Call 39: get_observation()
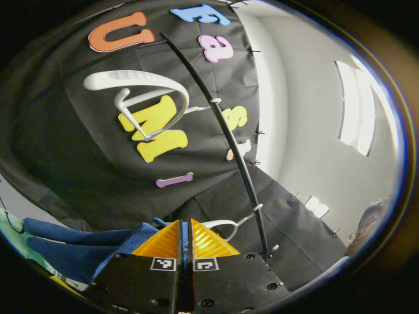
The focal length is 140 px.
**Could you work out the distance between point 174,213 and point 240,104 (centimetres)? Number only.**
100.0

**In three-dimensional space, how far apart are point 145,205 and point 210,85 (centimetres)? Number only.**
94.7

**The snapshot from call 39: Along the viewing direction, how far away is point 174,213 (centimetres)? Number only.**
97.4

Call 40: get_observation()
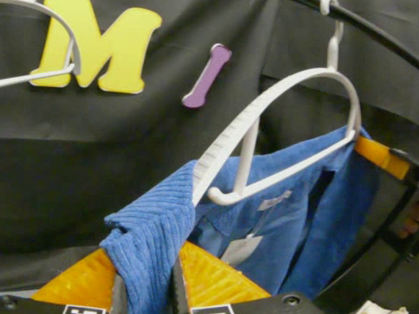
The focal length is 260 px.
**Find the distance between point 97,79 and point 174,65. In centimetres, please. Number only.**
24.8

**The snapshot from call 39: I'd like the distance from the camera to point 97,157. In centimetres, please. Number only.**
50.9

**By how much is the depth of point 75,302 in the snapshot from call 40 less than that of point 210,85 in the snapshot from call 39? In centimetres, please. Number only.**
57.4

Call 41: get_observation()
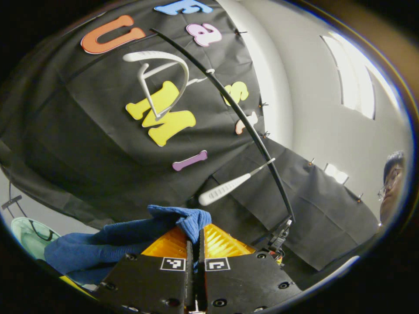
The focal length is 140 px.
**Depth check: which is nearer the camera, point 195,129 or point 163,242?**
point 163,242

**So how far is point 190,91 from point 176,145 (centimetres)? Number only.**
35.5

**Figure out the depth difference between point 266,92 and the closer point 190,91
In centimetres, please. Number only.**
38.8

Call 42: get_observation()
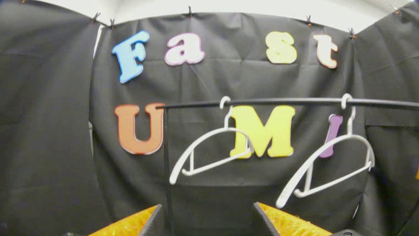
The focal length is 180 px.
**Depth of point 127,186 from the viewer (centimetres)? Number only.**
82.1

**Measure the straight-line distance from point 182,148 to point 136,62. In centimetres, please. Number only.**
56.5

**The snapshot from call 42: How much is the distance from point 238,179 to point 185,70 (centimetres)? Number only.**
64.7

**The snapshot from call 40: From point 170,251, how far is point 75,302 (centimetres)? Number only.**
4.9

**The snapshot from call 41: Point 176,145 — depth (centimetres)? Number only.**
78.6

